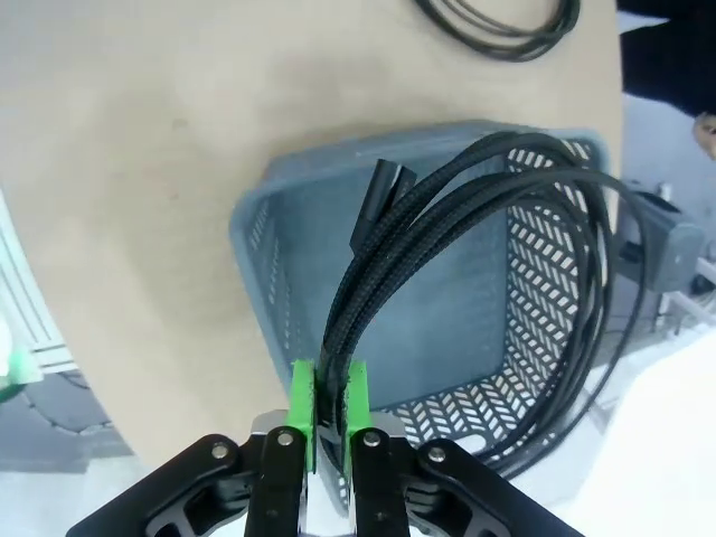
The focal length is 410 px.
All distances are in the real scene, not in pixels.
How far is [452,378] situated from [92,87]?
1.457ft

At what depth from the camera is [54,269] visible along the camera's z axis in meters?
0.297

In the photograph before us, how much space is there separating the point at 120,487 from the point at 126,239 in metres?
1.619

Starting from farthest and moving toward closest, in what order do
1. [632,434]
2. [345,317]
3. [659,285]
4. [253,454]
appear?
[659,285]
[632,434]
[345,317]
[253,454]

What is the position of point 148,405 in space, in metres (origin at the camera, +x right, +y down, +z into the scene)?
(-0.224, 0.135, 0.380)

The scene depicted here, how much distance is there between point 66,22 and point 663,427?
103.9 centimetres

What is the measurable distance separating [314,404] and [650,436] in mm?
803

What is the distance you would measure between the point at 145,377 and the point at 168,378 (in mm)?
25

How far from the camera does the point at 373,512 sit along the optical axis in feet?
0.250

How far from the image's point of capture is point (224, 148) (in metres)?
0.286

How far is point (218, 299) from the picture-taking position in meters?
0.341

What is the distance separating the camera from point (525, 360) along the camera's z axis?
382 millimetres

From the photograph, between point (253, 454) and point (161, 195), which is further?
point (161, 195)

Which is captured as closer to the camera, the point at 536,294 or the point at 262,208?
the point at 262,208

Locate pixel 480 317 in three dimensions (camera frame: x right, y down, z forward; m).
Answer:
(0.124, 0.039, 0.399)

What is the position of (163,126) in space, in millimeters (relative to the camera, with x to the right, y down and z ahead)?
(-147, -114, 268)

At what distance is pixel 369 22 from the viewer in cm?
26.1

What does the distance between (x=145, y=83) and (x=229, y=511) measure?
289 millimetres

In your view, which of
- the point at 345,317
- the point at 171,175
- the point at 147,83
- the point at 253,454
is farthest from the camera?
the point at 171,175

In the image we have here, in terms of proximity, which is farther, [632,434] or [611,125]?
[632,434]

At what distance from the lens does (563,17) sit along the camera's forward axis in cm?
26.9

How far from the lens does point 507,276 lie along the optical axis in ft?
1.247

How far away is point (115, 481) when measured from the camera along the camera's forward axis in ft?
4.521
